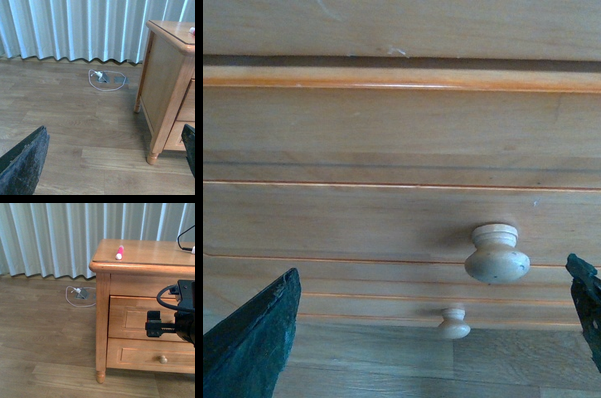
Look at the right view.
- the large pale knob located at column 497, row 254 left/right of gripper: Right
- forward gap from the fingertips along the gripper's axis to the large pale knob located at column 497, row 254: 1.8 centimetres
